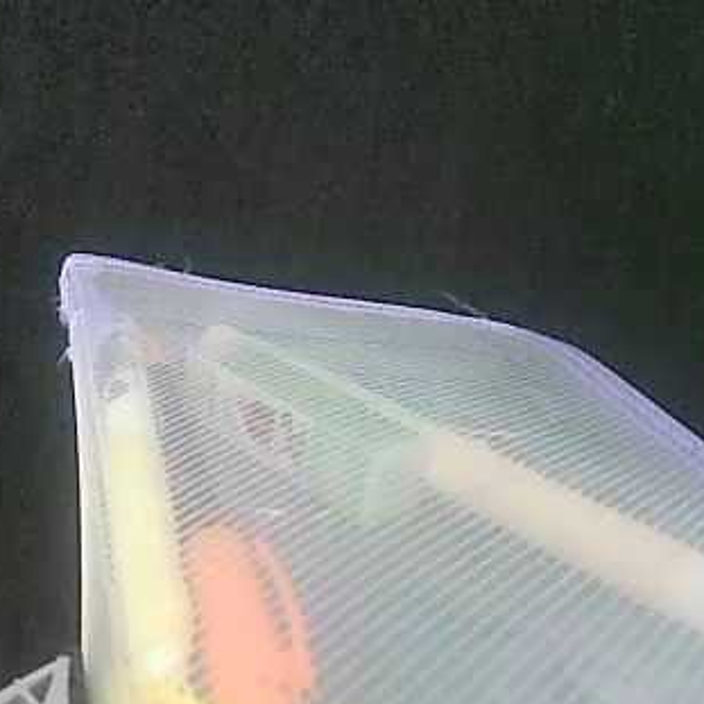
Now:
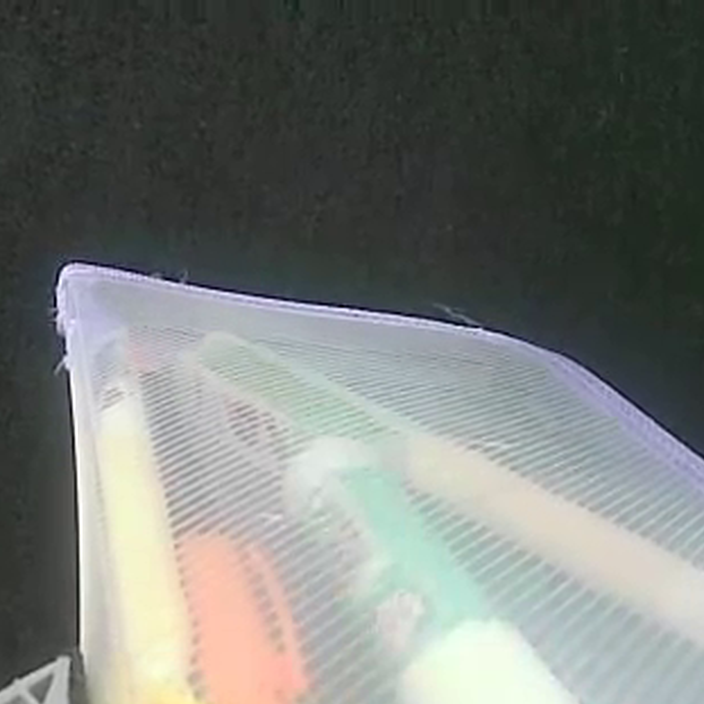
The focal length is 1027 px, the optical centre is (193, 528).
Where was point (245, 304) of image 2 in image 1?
[249, 294]
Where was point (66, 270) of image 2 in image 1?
[70, 260]
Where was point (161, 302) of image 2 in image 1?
[166, 292]
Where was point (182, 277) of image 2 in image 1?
[185, 267]
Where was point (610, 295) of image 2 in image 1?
[616, 285]
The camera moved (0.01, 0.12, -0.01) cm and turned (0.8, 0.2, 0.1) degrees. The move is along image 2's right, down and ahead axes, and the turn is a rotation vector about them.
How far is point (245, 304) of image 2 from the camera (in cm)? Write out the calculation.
Match in image 1: (249, 294)
Lens distortion: small
With the camera's turn undone = (249, 294) rotated by (-0.8, -0.2, -0.1) degrees = (245, 309)
Shift in y = 309 - 304 = 5 px, too small to triangulate
Depth ≈ 24.1 cm
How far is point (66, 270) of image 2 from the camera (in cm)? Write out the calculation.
Match in image 1: (70, 260)
Lens distortion: small
With the camera's turn undone = (70, 260) rotated by (-0.8, -0.2, -0.1) degrees = (66, 275)
Shift in y = 275 - 270 = 5 px, too small to triangulate
Depth ≈ 23.7 cm
